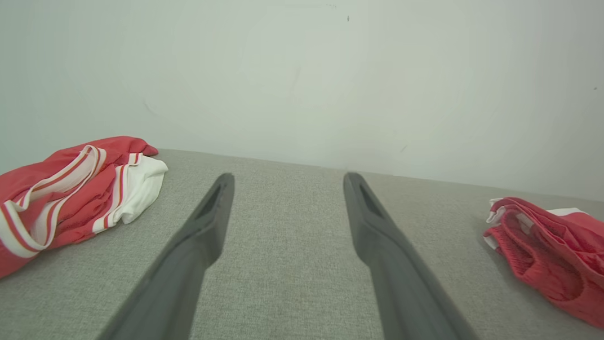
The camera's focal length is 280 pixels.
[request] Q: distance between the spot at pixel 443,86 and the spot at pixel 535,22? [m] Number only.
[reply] 0.204
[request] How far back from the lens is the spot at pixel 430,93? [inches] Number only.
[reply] 23.0
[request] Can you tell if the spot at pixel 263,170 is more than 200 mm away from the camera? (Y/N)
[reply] Y
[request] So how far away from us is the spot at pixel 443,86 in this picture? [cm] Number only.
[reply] 57.9
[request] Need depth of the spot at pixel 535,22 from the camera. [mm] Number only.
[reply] 536
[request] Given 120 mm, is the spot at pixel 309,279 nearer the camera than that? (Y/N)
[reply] N
